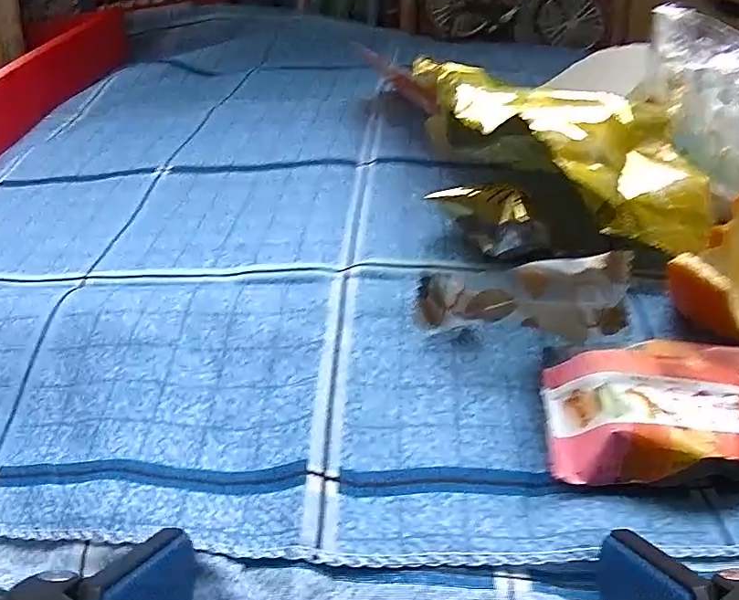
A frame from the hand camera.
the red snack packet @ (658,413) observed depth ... 183 mm
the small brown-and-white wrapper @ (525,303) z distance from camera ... 220 mm
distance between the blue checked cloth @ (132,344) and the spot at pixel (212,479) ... 72 mm
